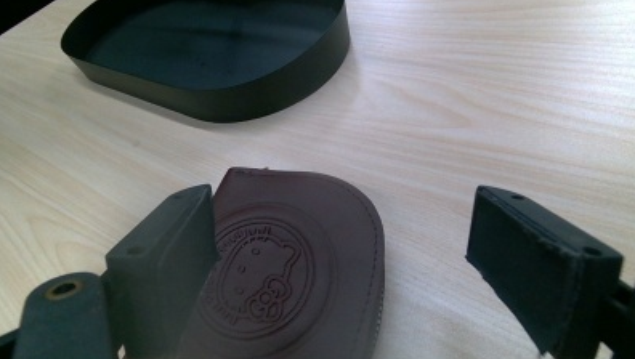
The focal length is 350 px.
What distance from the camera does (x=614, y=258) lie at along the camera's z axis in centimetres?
6.3

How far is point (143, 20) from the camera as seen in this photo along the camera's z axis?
1.223 feet

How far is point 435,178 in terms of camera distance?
0.177 metres

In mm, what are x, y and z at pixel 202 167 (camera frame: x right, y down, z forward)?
(-72, -8, 218)

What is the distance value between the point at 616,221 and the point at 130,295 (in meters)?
0.179

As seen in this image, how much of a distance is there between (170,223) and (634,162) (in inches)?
7.66

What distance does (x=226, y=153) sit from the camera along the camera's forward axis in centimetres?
22.0

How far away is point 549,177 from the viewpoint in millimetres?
164

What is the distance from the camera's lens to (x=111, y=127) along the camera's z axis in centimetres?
26.7

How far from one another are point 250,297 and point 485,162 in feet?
0.425

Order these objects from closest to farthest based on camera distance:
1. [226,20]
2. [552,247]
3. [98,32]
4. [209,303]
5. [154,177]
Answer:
[552,247], [209,303], [154,177], [226,20], [98,32]

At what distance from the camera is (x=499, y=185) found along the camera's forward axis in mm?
167

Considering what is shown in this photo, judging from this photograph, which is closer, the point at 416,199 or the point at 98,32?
the point at 416,199

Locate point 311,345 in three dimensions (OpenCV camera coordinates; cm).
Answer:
(-0.2, 5.6, 11.7)

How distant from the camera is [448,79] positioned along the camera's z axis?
21.6 cm

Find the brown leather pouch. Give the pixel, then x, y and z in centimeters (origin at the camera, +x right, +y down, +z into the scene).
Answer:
(292, 262), at (-1.0, 3.2, 13.5)

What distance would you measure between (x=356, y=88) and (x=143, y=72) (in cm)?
20.0

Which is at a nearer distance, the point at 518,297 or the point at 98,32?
the point at 518,297
